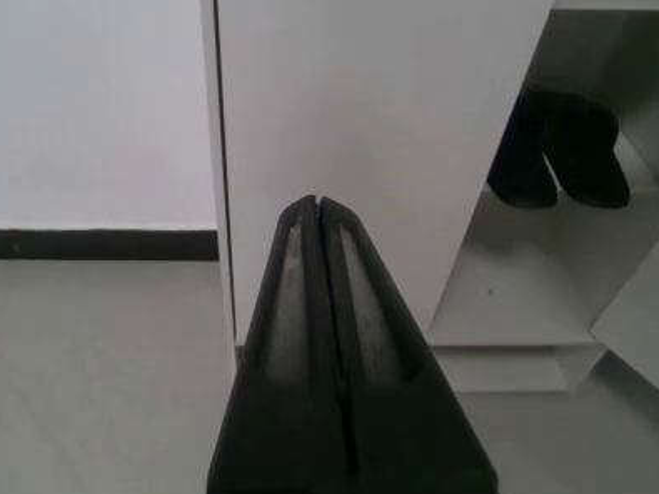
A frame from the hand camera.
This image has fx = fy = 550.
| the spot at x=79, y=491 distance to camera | 675 mm |
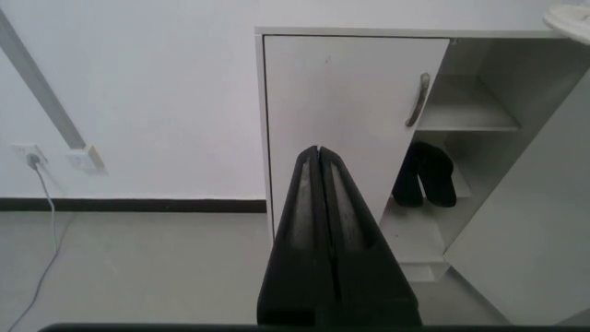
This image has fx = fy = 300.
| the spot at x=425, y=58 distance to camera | 391 mm |
